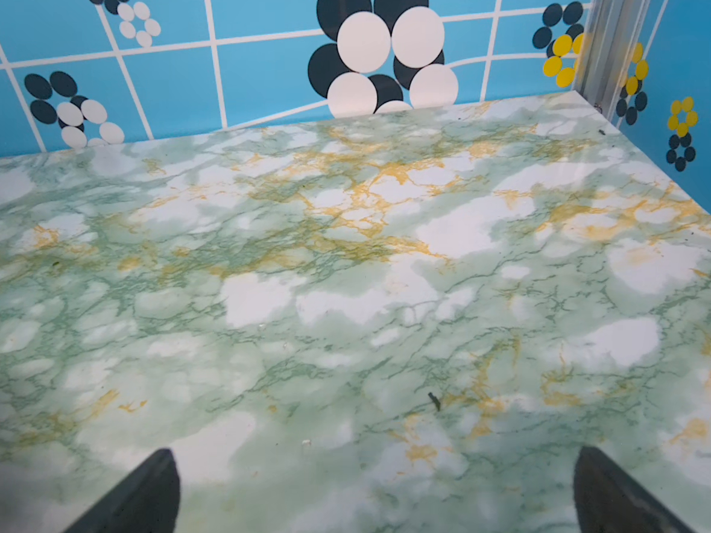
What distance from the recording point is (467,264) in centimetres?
25.4

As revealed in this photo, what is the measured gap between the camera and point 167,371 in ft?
0.741

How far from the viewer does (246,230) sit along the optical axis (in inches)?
11.82

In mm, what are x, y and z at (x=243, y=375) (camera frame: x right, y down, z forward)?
(-58, 53, 218)

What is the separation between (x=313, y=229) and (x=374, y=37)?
22.8 centimetres

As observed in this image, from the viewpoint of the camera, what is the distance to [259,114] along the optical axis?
0.447 m

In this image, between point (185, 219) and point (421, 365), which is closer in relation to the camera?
point (421, 365)

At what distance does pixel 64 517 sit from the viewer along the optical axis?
18.3 cm

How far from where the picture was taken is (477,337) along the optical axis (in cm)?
21.8

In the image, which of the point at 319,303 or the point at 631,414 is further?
the point at 319,303

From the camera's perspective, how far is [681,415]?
17.8cm

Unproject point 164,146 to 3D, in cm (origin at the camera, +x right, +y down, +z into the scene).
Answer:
(-18.8, -11.2, 40.2)

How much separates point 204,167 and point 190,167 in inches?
0.47

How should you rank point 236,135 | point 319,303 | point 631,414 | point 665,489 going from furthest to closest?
point 236,135 > point 319,303 > point 631,414 > point 665,489

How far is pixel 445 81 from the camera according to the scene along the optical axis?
43.1 cm

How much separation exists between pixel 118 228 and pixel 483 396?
0.287 metres

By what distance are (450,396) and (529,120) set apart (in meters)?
0.278

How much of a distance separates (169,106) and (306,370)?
0.355 meters

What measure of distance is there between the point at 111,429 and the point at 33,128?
39.8cm

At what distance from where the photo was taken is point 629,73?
1.290ft

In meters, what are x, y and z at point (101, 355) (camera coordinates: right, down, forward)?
(-0.142, 0.046, 0.239)

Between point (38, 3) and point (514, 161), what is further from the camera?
point (38, 3)

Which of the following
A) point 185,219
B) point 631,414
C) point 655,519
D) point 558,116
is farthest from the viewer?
point 558,116
